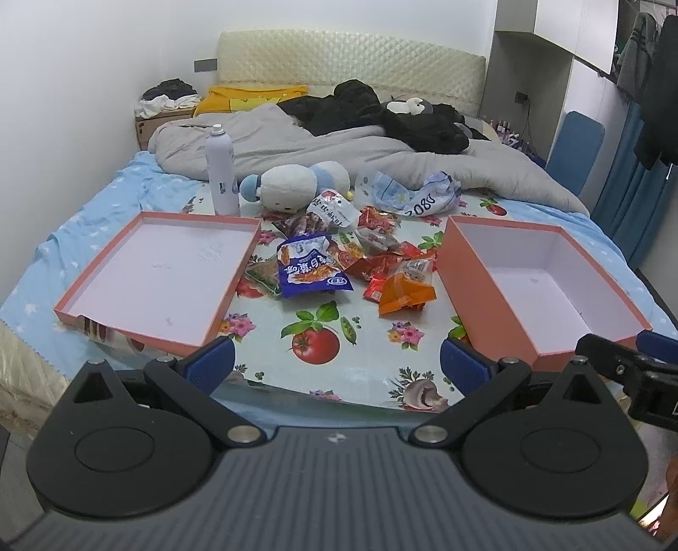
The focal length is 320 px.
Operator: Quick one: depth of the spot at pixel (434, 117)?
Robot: about 45.8 in
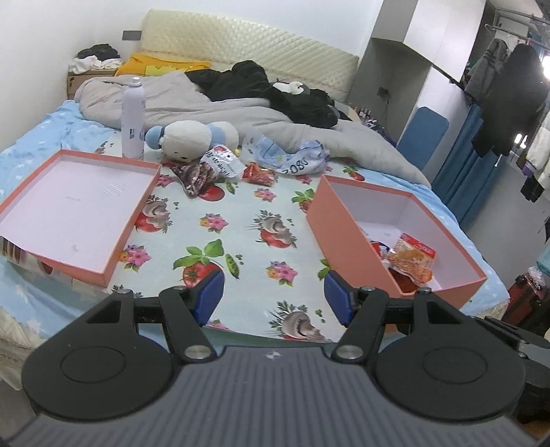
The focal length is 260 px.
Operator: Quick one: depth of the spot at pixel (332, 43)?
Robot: about 71.5 in
